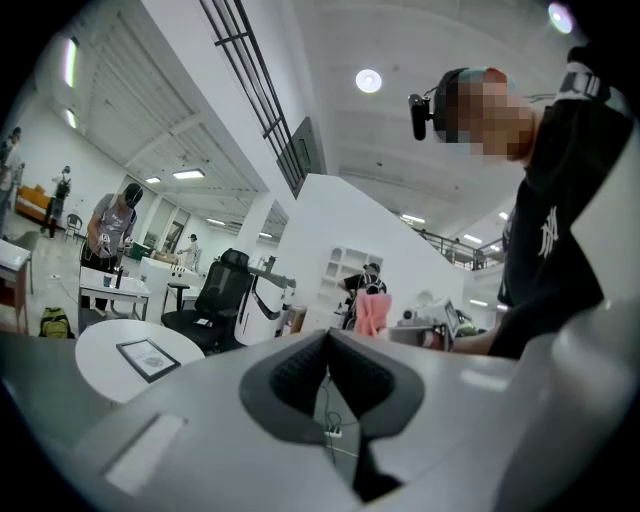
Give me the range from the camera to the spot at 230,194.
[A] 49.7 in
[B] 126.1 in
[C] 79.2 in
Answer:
B
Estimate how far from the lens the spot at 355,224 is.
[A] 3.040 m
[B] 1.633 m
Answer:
A
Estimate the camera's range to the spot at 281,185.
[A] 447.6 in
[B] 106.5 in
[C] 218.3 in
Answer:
B
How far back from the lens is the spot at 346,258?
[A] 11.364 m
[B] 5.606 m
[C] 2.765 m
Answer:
C
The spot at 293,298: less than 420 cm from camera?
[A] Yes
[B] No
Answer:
A
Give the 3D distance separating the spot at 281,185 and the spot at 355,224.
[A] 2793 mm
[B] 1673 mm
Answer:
B
